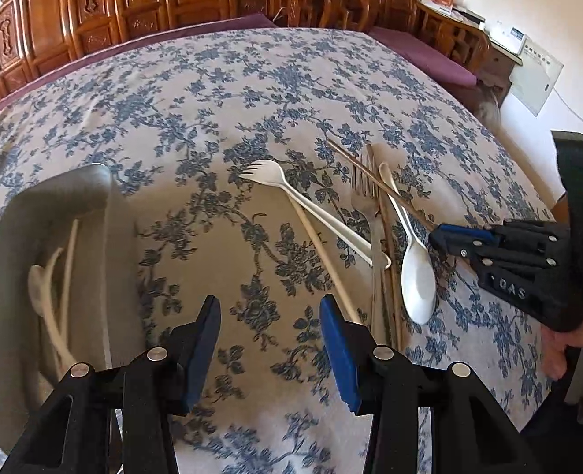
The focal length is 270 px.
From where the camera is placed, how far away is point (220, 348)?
0.158 metres

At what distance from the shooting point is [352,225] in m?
0.218

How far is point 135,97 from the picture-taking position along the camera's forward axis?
0.300m

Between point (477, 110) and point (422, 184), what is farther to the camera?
point (477, 110)

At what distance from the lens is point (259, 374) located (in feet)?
0.501

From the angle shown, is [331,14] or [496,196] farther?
[331,14]

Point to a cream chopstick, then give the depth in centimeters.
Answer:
(323, 252), 19.8 centimeters

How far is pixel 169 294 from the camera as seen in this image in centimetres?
17.2

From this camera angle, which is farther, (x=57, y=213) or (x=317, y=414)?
(x=57, y=213)

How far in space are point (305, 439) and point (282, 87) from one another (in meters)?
0.381

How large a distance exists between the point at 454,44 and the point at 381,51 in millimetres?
877

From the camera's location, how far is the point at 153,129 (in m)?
0.263

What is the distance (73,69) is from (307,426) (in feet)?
4.055

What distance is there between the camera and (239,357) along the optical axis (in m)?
0.157

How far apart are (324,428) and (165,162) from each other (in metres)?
0.259

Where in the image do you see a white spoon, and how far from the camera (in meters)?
(417, 278), 0.182 meters

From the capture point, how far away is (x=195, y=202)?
21.4 cm

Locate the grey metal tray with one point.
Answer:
(51,208)

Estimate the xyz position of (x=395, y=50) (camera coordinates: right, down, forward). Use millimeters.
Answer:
(384, -660, 748)

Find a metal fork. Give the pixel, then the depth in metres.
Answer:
(364, 199), 0.234 metres

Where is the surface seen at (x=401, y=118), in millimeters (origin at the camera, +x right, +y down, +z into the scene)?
(152, -159, 323)

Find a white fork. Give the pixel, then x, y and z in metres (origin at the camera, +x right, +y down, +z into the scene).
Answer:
[272, 175], at (-0.015, -0.049, 0.210)
